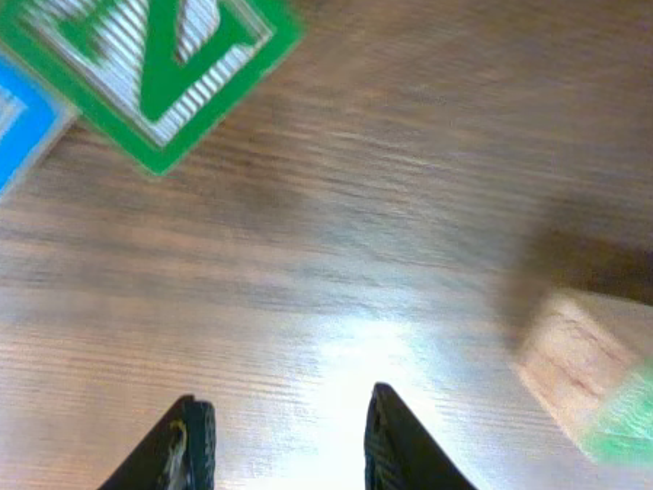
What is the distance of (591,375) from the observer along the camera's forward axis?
12.1cm

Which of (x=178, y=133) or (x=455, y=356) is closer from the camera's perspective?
(x=178, y=133)

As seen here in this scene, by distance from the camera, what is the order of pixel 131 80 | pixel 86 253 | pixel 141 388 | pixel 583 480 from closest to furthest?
pixel 131 80 < pixel 86 253 < pixel 141 388 < pixel 583 480

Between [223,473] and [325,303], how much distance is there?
68mm

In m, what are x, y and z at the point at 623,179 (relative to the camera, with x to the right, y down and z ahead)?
(0.070, -0.016, 0.122)

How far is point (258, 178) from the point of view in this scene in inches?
3.95

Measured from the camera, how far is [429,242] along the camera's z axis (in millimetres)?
118

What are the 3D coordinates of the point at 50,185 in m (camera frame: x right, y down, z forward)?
(-0.057, -0.012, 0.091)

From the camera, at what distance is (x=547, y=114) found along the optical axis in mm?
109

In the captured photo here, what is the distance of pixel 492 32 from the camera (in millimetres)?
98

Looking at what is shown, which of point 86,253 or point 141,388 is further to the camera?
point 141,388

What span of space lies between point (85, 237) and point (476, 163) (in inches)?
3.48

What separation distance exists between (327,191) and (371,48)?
0.098 ft

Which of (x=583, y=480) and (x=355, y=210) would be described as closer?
(x=355, y=210)

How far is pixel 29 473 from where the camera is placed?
0.413 feet

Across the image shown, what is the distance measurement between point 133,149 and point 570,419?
12.2 cm

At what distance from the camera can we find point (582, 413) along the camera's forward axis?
122 millimetres

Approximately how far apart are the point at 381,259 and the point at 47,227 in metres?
0.08

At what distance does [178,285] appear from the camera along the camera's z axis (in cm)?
10.8

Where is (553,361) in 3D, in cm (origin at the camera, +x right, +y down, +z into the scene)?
(5.9, 3.1, 13.2)

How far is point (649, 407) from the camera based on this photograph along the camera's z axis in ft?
0.38

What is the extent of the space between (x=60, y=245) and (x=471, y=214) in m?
0.09

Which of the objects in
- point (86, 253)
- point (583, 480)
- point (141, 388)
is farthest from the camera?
point (583, 480)
